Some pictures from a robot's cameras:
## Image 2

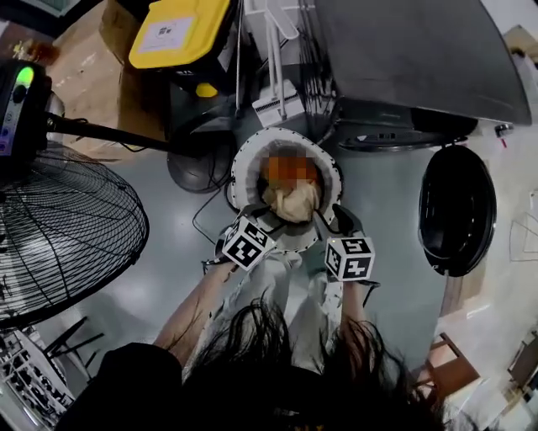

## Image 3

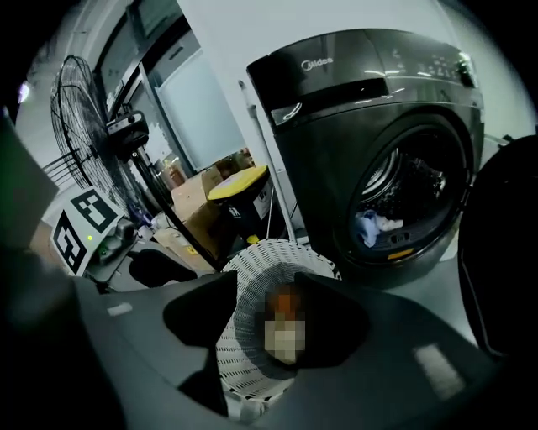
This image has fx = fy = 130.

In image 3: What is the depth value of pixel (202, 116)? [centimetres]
106.3
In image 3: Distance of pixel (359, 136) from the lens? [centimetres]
16.0
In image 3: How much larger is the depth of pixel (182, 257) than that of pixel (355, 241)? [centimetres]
63.8
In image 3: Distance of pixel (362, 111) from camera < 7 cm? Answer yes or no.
no
